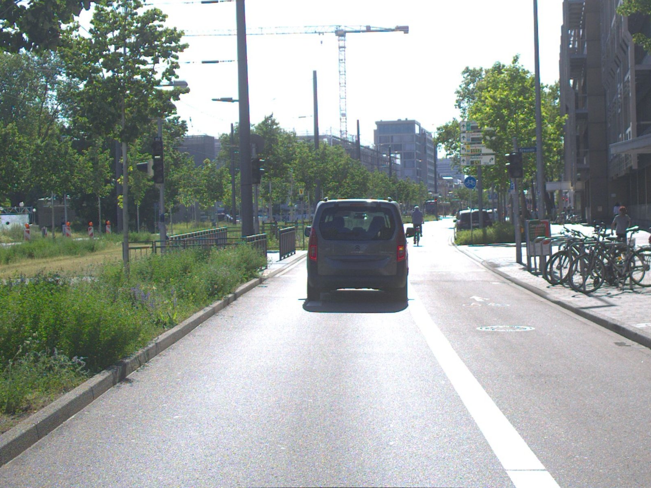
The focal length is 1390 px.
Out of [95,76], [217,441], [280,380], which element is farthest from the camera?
[95,76]

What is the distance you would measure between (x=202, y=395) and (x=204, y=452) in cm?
262

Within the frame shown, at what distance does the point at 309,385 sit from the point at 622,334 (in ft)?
21.1

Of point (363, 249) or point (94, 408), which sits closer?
point (94, 408)

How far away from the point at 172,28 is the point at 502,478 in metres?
16.6

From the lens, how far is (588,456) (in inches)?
356

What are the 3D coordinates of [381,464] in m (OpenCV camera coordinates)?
(0.35, 1.37, 8.71)

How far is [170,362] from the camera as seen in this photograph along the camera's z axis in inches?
562

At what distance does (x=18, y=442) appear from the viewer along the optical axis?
8.69 meters

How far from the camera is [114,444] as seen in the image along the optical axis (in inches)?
365

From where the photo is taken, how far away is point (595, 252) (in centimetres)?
2505

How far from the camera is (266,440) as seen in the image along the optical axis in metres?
9.48

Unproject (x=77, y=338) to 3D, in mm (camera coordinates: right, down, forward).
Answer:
(-2277, 860, 12823)

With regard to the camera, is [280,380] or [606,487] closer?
[606,487]

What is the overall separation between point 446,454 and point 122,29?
1537 cm

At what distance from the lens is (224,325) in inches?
747

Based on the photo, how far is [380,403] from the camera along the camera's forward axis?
11349 millimetres

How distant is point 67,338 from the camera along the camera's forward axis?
12819mm

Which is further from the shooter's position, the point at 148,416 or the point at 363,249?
the point at 363,249

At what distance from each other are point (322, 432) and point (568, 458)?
188 cm

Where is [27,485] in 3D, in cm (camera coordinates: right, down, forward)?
(-167, 135, 786)

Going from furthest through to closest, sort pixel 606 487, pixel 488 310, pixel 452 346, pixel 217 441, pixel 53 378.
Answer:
pixel 488 310, pixel 452 346, pixel 53 378, pixel 217 441, pixel 606 487

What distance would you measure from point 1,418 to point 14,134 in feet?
159
